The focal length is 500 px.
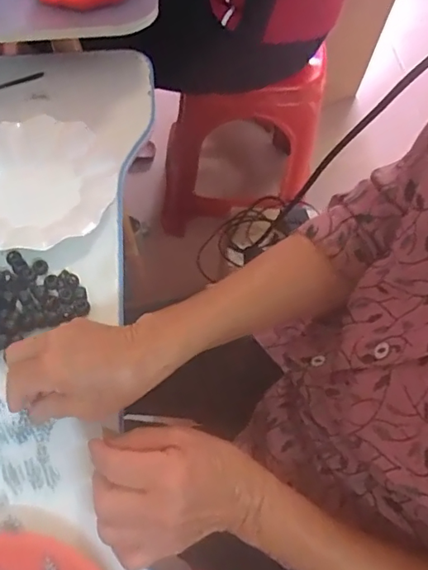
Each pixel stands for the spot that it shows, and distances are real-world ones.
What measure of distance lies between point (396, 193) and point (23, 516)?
1.243 ft

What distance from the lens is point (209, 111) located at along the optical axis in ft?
3.42

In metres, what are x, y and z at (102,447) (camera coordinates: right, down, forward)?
(-0.087, 0.125, 0.373)

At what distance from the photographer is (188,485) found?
346 millimetres

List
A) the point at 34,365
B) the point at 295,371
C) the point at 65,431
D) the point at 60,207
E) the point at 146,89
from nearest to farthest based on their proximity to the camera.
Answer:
the point at 34,365 < the point at 65,431 < the point at 295,371 < the point at 60,207 < the point at 146,89

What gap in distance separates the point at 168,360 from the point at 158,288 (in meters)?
0.87

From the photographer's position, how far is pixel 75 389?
1.220 ft

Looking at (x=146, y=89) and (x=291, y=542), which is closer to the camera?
(x=291, y=542)

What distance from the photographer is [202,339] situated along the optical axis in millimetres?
404

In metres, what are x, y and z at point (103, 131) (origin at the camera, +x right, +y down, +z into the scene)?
(-0.130, -0.178, 0.574)

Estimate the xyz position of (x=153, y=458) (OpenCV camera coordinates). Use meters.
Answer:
(-0.045, 0.125, 0.355)

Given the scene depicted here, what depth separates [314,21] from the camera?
33.69 inches

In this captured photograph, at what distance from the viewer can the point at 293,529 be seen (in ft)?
1.22

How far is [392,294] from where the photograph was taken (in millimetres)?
395

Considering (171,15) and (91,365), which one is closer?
(91,365)

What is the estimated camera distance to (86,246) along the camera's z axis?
502 mm

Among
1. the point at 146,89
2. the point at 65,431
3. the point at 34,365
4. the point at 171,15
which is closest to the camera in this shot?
the point at 34,365

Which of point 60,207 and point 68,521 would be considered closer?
point 68,521

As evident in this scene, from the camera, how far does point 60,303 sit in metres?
0.47

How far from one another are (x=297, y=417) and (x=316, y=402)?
0.04m

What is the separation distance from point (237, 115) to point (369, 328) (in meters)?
0.75

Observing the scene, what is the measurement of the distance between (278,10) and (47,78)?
0.38 meters

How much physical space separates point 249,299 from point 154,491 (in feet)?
0.55
